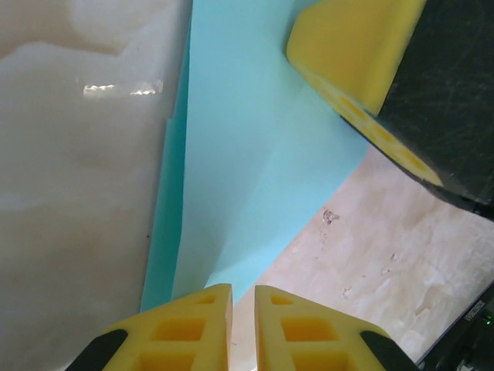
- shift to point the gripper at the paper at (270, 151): right by 1cm / up by 4cm
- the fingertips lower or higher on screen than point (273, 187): lower
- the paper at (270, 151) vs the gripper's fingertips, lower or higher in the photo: higher
